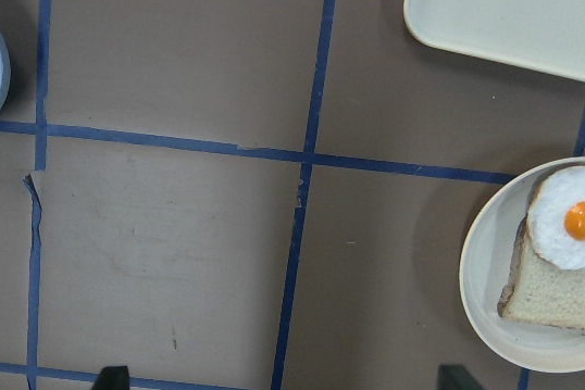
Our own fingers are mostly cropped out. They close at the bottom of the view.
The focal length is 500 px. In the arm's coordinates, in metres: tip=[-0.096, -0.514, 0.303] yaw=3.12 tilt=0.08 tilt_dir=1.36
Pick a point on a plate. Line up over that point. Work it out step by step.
Plate: pixel (539, 348)
Spot straight below the gripper: (258, 200)
Gap right in the image ~ 0.266 m
Gap up in the image ~ -0.142 m
Image right, in the arm's axes = (cos(yaw), sin(yaw)) = (cos(3.12), sin(3.12)) = (-1.000, 0.022)
Image up, in the arm's axes = (-sin(yaw), cos(yaw)) = (-0.022, -1.000)
Move = gap right * image right + gap up * image up = 0.266 * (-1.000, 0.022) + (-0.142) * (-0.022, -1.000) = (-0.263, 0.148) m
Target = tip + move = (-0.096, -0.514) + (-0.263, 0.148) = (-0.359, -0.366) m
Distance to move = sqrt((-0.263)**2 + 0.148**2) = 0.302 m
Lined up before the move (within 0.02 m)? 0.302 >= 0.02, so no
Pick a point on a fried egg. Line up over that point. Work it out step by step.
Fried egg: pixel (557, 206)
Spot straight below the gripper: (258, 200)
Gap right in the image ~ 0.256 m
Gap up in the image ~ -0.001 m
Image right, in the arm's axes = (cos(yaw), sin(yaw)) = (cos(3.12), sin(3.12)) = (-1.000, 0.022)
Image up, in the arm's axes = (-sin(yaw), cos(yaw)) = (-0.022, -1.000)
Move = gap right * image right + gap up * image up = 0.256 * (-1.000, 0.022) + (-0.001) * (-0.022, -1.000) = (-0.256, 0.007) m
Target = tip + move = (-0.096, -0.514) + (-0.256, 0.007) = (-0.352, -0.507) m
Distance to move = sqrt((-0.256)**2 + 0.007**2) = 0.256 m
Lined up before the move (within 0.02 m)? 0.256 >= 0.02, so no
